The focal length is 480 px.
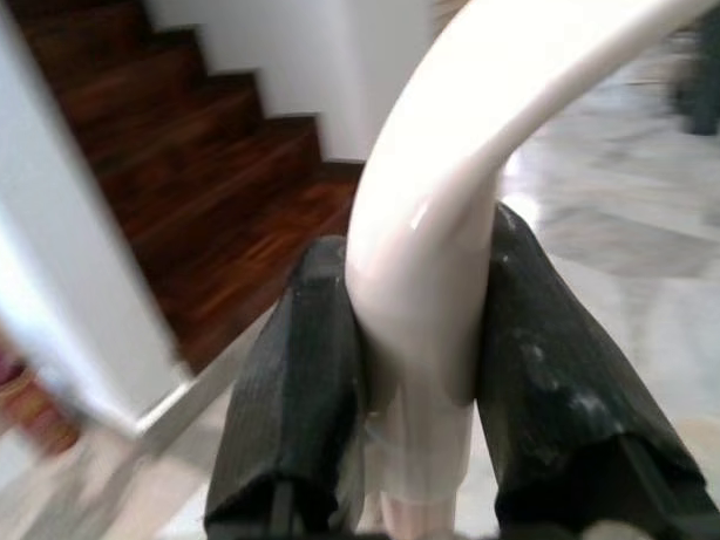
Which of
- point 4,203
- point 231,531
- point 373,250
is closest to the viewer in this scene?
point 373,250

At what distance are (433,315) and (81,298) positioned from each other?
945 mm

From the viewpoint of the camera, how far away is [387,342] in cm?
6.7

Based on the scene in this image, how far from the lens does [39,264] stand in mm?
808

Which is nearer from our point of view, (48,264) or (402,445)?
(402,445)

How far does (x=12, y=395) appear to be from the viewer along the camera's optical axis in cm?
97.8

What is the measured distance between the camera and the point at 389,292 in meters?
0.062

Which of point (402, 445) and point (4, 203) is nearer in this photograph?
point (402, 445)

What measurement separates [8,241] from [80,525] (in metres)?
0.565

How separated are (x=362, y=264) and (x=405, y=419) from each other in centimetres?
3.1

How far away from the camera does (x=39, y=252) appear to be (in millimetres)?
806

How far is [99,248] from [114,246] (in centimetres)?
2.8

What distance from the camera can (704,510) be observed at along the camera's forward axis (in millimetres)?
81

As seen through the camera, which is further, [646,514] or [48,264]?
[48,264]

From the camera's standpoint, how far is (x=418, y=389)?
2.89 inches

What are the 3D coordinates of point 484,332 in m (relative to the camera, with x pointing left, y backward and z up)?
(-0.018, -0.069, -0.009)

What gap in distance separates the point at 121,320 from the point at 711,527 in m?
0.982

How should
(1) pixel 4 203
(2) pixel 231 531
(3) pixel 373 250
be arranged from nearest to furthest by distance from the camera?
(3) pixel 373 250 → (2) pixel 231 531 → (1) pixel 4 203

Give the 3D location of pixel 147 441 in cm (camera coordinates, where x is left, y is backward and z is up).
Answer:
(44.4, -99.5, -35.6)

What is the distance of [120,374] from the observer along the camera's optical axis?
93.4 centimetres

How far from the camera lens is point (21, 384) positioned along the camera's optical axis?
98.8 cm

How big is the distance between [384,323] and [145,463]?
44.71 inches

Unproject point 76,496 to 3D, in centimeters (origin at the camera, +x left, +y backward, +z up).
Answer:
(58.4, -98.7, -46.6)
